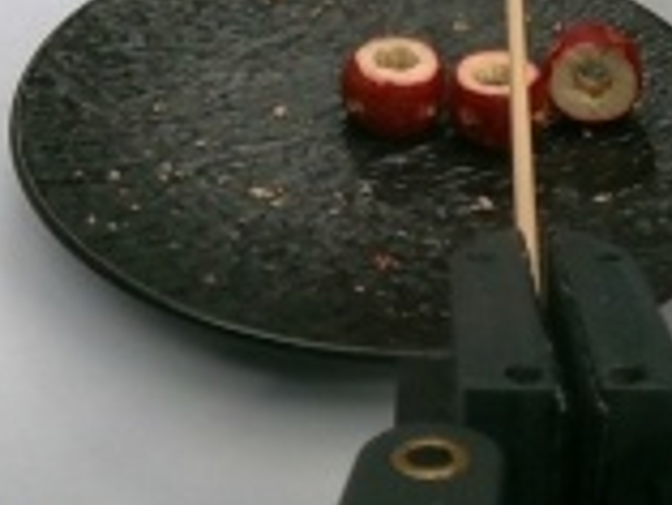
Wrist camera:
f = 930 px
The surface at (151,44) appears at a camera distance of 0.296 m.
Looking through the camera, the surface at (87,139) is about 0.257 m away.
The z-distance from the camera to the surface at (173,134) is 0.269 m.
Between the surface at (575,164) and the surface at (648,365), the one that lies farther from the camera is the surface at (575,164).
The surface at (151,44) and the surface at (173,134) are 0.043 m apart.
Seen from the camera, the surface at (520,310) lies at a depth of 0.090 m.
